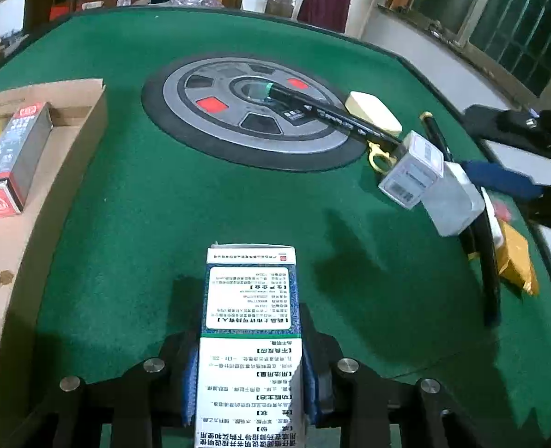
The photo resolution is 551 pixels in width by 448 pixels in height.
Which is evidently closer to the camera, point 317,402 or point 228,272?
point 317,402

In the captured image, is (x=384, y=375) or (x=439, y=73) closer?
(x=384, y=375)

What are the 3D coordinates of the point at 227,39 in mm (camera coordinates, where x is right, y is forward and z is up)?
(-66, 372, 291)

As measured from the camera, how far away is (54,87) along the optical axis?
157mm

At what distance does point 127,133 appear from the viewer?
0.194m

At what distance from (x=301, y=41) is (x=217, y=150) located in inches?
15.30

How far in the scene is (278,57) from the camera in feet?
1.175

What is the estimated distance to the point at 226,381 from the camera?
3.27 inches

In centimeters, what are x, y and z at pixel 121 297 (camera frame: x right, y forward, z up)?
(-7.7, 12.5, -3.7)

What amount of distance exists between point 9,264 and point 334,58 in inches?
20.34

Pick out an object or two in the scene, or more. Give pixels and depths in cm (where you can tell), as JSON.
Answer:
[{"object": "tall medicine box", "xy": [250, 343], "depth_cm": 9.2}, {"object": "green tabletop", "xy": [154, 204], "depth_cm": 16.3}, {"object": "cardboard box", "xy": [81, 121]}, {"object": "red-ended carton", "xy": [10, 162], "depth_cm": 11.1}]

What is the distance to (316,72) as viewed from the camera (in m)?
0.359

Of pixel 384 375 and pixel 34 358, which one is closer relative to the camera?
pixel 34 358

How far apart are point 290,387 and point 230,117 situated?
0.214 meters

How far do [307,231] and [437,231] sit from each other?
13.3 cm

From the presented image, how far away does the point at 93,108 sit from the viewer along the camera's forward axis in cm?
15.4

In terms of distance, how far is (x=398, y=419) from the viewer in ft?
0.217

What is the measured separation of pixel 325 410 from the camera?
0.219ft
